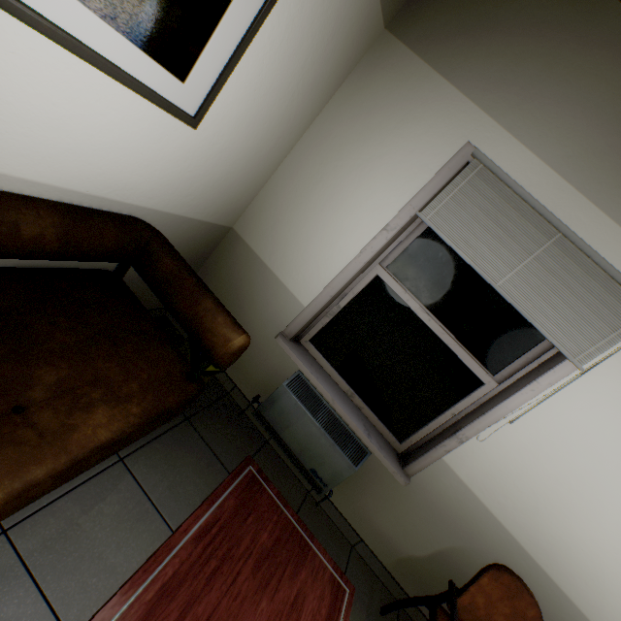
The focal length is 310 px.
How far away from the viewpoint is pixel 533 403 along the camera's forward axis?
186 centimetres

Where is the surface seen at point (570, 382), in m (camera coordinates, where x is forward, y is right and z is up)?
(1.74, 1.46, -0.41)

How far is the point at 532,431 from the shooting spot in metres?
1.88

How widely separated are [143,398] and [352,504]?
1784 mm

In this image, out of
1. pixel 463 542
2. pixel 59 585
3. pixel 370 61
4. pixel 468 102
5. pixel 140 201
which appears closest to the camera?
pixel 59 585

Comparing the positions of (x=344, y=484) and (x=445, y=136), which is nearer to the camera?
(x=445, y=136)

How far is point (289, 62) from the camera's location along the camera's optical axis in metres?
1.60

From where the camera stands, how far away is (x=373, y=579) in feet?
7.45

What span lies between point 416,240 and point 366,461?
162 centimetres

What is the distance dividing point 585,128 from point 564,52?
411 millimetres

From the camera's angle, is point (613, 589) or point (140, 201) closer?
point (140, 201)

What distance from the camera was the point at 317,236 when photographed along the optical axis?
7.20 feet

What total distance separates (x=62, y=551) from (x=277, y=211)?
2.14 m

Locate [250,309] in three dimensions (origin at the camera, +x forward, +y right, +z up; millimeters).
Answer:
(2447, -470, 11)

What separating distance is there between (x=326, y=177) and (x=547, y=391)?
1.92 metres

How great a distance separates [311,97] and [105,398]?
1.99 metres

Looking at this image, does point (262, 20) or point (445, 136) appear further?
point (445, 136)

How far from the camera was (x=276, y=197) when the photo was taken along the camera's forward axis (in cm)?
227

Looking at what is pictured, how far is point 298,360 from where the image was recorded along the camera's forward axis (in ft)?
7.36

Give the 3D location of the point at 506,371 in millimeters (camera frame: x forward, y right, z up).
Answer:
(2029, 1284, -396)

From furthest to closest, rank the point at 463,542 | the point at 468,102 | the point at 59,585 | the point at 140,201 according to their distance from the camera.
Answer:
1. the point at 463,542
2. the point at 468,102
3. the point at 140,201
4. the point at 59,585

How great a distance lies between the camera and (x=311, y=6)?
1442mm

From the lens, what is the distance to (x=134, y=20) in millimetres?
1022
